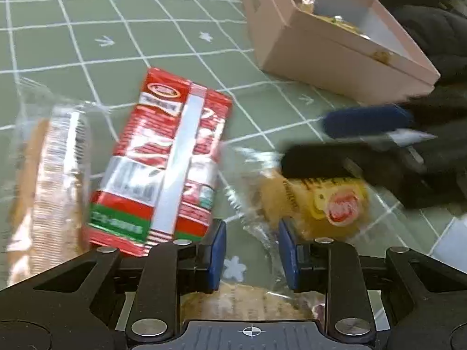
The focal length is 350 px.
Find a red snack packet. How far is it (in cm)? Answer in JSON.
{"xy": [164, 162], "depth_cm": 17.7}
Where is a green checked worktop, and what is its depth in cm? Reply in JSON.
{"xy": [139, 23], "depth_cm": 27.0}
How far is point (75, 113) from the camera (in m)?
0.146
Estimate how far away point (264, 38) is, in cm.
29.9
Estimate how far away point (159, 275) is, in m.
0.080
